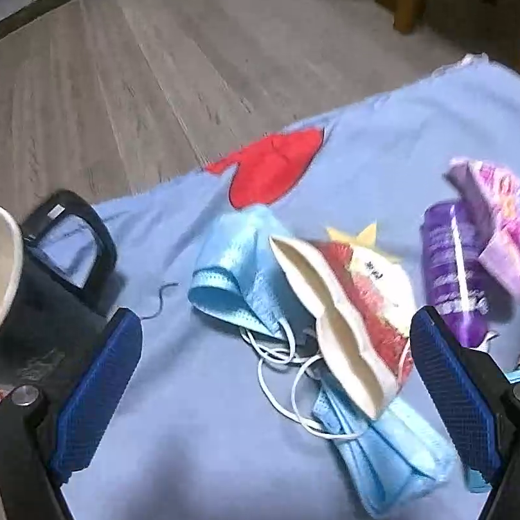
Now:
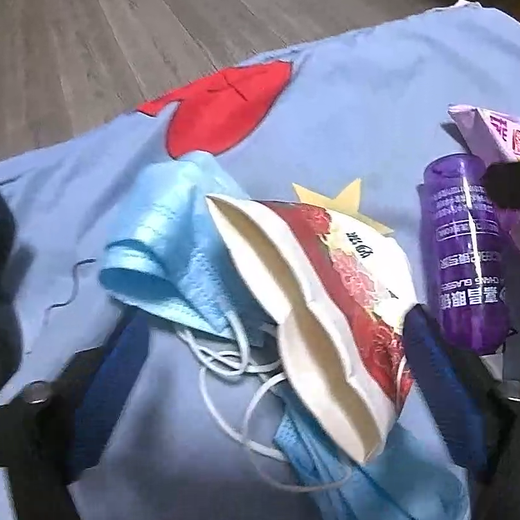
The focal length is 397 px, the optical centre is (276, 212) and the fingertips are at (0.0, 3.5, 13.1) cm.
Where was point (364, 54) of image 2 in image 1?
[380, 120]
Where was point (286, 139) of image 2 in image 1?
[319, 193]
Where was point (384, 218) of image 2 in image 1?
[392, 250]
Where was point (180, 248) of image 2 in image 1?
[247, 273]
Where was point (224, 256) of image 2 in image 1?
[279, 278]
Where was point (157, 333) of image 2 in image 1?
[225, 336]
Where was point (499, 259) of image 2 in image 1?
[479, 278]
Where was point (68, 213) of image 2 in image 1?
[156, 247]
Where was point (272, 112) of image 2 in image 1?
[308, 172]
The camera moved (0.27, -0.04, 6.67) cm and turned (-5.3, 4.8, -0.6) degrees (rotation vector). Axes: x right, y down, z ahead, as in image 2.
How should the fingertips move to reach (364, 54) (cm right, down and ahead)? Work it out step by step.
Same point in image 1: (380, 120)
Lens distortion: too large to triangulate
Depth: about 23.8 cm
Right of the camera: about 5.7 cm
Down from the camera: about -10.2 cm
Offset = (right, down, depth) - fingertips = (5.7, -10.2, 23.8) - (0.0, 3.5, 13.1) = (5.7, -13.7, 10.7) cm
Between the fingers? no
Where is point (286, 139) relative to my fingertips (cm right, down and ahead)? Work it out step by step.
Same point in image 1: (319, 193)
Lens distortion: too large to triangulate
Depth: about 20.8 cm
Right of the camera = (x - centre x) * depth / focal length = (286 - 276) * 20.8 / 397 = 0.5 cm
Down from the camera = (y - centre y) * depth / focal length = (139 - 212) * 20.8 / 397 = -3.8 cm
Offset = (right, down, depth) - fingertips = (0.5, -3.8, 20.8) - (0.0, 3.5, 13.1) = (0.5, -7.3, 7.7) cm
Between the fingers? no
